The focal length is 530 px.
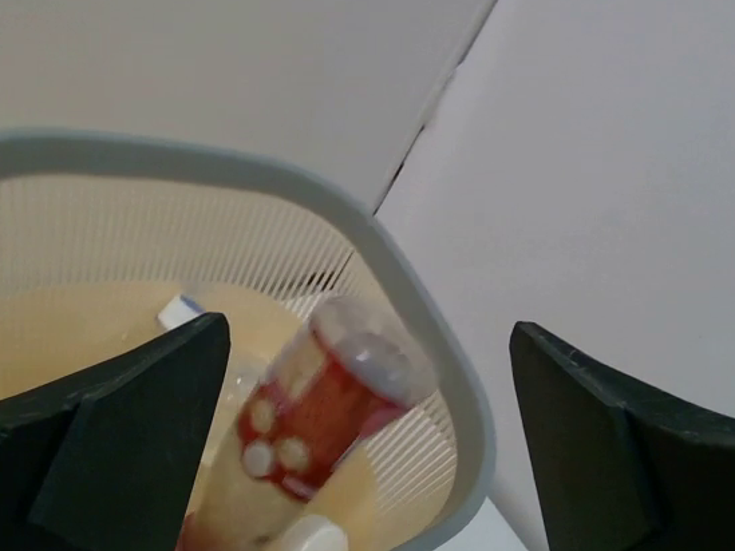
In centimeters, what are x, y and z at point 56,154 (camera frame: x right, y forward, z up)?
(-15.9, 27.3, 6.2)

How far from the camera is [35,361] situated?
1.037 ft

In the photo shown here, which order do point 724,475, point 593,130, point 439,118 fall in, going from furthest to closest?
point 439,118
point 593,130
point 724,475

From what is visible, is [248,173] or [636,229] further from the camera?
[636,229]

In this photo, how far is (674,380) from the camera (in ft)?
1.53

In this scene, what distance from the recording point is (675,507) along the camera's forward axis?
0.06 metres

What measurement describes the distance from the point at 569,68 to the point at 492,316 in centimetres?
27.6

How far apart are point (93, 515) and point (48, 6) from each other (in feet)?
1.19

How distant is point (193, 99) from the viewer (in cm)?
44.6

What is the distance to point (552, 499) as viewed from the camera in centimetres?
11.1

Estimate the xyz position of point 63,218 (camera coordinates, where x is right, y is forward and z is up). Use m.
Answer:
(-0.168, 0.295, 0.031)

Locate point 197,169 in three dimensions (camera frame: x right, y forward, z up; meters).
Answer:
(-0.104, 0.324, 0.065)

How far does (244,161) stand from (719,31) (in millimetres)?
391

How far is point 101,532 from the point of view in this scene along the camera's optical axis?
0.293 feet

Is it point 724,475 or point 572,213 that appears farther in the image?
point 572,213

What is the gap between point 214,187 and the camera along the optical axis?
33.7 centimetres

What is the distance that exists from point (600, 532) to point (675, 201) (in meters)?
0.44

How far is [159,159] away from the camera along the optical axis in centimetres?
30.9

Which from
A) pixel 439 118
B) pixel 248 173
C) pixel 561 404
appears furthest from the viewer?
pixel 439 118

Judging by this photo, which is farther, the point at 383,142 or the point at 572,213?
the point at 383,142

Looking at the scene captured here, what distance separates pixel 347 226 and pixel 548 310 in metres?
0.30

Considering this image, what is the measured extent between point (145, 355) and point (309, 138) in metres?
0.47

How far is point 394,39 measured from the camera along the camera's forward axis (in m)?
0.52
